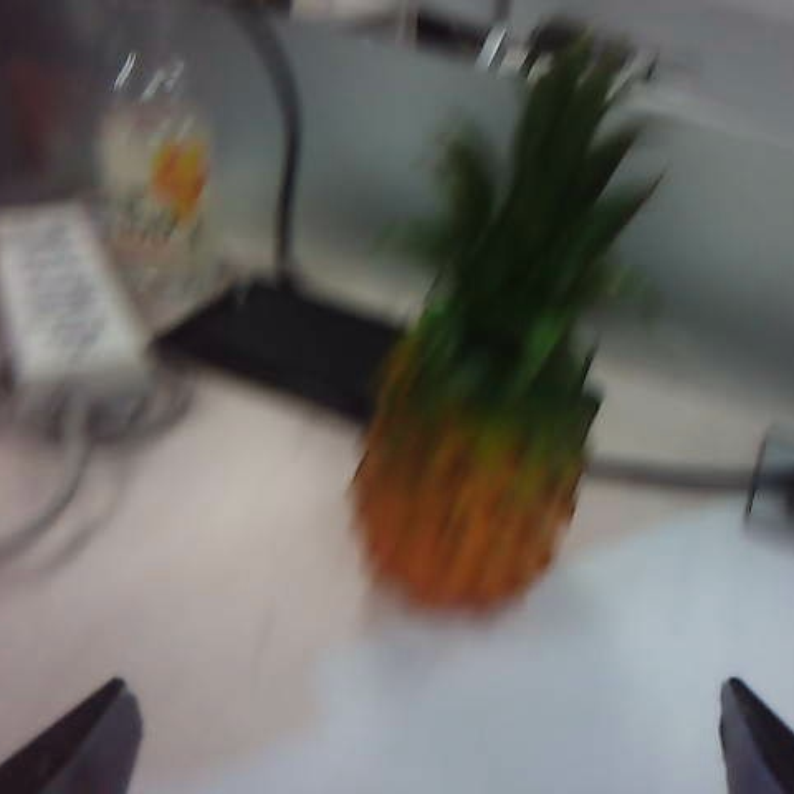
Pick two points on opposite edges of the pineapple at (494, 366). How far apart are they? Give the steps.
Physical span ≈ 21.7 cm
Opposite edges: (434, 606), (575, 45)
Apparent span = sqrt((575 - 434)^2 + (606 - 45)^2) = 578 px
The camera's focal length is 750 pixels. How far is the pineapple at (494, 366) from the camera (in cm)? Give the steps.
Depth = focal length * physical span / apparent span = 750 * 21.7 / 578 = 28.2 cm
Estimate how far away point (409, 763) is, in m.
0.277
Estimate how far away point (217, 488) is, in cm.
37.3
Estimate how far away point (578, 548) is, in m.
0.374
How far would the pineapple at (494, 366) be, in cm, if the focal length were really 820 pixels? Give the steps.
Depth = focal length * physical span / apparent span = 820 * 21.7 / 578 = 30.8 cm
